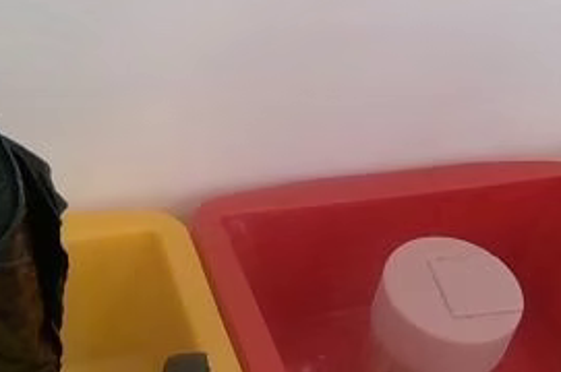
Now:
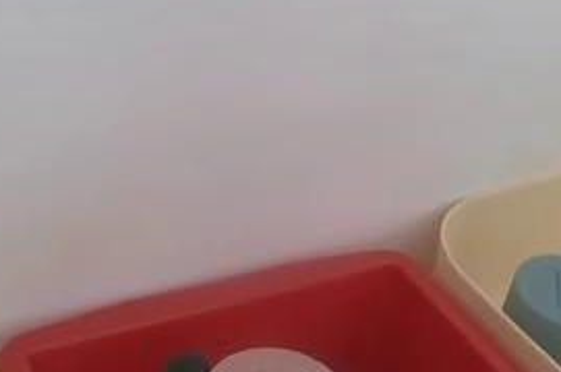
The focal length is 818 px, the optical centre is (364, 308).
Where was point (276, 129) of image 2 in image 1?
[480, 21]
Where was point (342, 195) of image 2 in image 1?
[530, 98]
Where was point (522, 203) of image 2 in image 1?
out of view
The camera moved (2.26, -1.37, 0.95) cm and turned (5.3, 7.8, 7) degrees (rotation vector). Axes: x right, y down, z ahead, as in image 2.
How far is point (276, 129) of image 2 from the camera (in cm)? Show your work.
Match in image 1: (480, 21)
Lens distortion: small
Corrected for the turn = (480, 21) rotated by (-5.3, -7.8, -7) degrees = (336, 100)
Shift in x = 336 - 276 = 60 px
Pixels from centre = 336 - 364 = -28 px
Depth = (focal length * move right - pixels from centre * move ahead) / shift = (818 * 2.26 - (-28) * 0.95) / 60 = (1848.68 - (-26.6)) / 60 = 1875.28 / 60 = 31.3 cm
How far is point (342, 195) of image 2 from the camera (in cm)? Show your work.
Match in image 1: (530, 98)
Lens distortion: small
Corrected for the turn = (530, 98) rotated by (-5.3, -7.8, -7) degrees = (393, 168)
Shift in x = 393 - 342 = 51 px
Pixels from centre = 393 - 364 = 29 px
Depth = (focal length * move right - pixels from centre * move ahead) / shift = (818 * 2.26 - 29 * 0.95) / 51 = (1848.68 - 27.55) / 51 = 1821.13 / 51 = 35.7 cm
